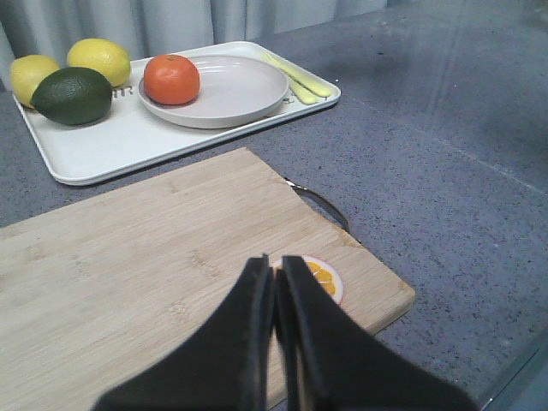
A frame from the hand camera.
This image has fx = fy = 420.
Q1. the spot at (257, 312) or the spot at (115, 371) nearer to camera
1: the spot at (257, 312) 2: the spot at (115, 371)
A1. 1

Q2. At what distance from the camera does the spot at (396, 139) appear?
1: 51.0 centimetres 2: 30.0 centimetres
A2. 1

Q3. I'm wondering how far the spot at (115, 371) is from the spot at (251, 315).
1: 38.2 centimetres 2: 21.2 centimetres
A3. 2

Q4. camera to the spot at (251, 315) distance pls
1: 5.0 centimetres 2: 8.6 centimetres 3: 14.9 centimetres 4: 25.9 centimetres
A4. 2

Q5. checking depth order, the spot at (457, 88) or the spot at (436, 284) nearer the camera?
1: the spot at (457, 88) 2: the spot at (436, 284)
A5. 2

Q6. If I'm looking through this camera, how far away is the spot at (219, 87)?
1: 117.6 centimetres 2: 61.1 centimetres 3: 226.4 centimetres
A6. 2

